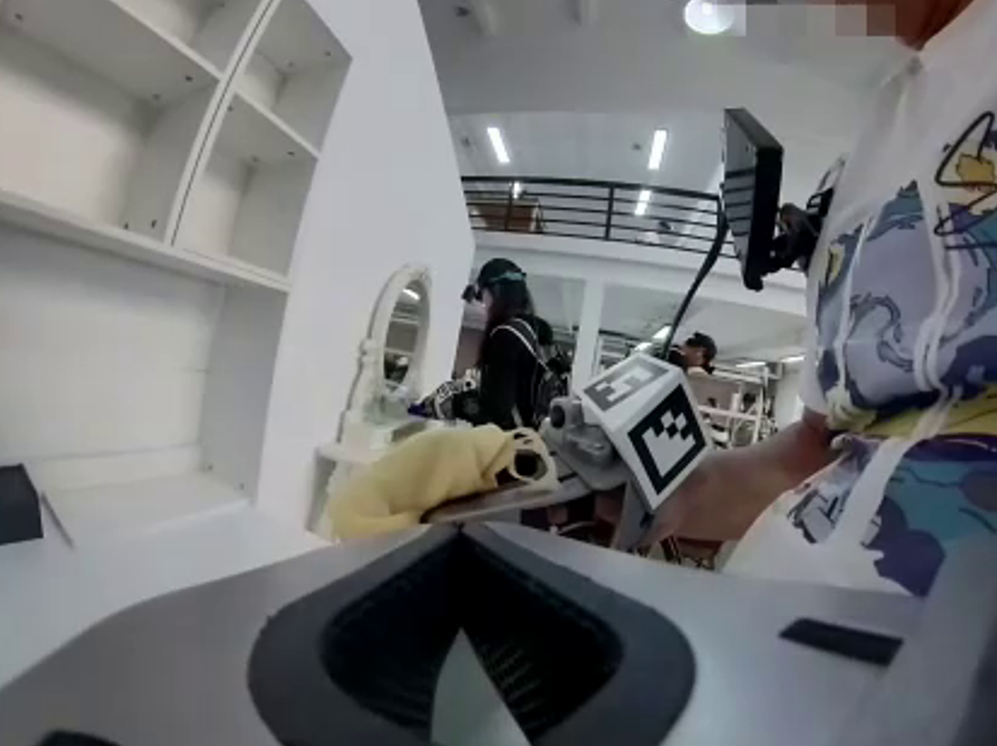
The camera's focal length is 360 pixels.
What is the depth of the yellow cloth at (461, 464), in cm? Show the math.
Actual size ≈ 14.2 cm
Edges: (328, 511), (538, 437)
Size in pixels = √((538 − 328)² + (511 − 437)²) = 223 px
Distance = focal length × actual size / size in pixels = 360 × 14.2 / 223 = 22.9 cm
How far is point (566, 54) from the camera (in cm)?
382.2
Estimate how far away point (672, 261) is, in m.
3.884
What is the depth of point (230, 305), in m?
0.813
